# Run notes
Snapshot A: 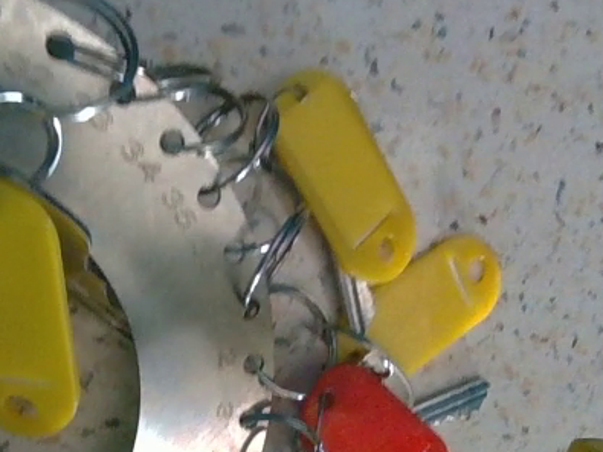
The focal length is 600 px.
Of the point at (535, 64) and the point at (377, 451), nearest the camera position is the point at (377, 451).
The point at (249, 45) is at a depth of 0.123m.
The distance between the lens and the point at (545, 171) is 0.158m.
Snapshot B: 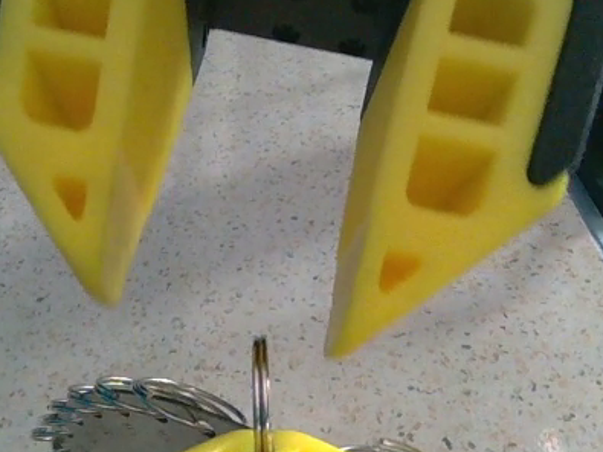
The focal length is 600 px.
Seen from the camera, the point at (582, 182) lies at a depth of 0.348m.
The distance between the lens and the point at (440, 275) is 0.082m.
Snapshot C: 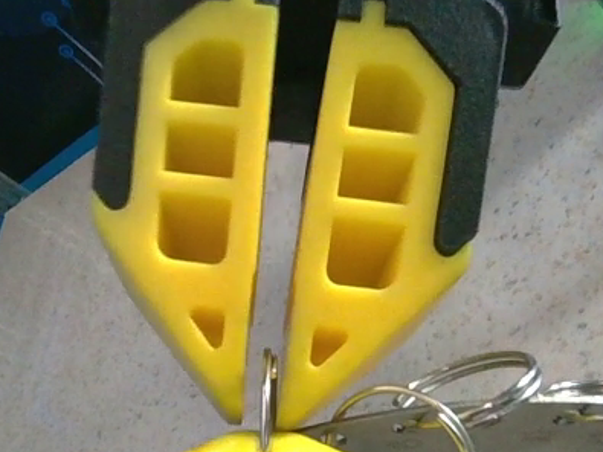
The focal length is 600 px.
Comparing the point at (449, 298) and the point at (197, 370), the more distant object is the point at (449, 298).
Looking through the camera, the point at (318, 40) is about 0.123m away.
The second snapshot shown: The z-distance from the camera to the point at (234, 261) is 0.316m.
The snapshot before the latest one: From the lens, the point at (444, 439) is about 0.240m away.
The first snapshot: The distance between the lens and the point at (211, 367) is 0.119m.
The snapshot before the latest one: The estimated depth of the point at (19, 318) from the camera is 0.293m.
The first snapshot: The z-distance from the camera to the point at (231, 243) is 0.118m.
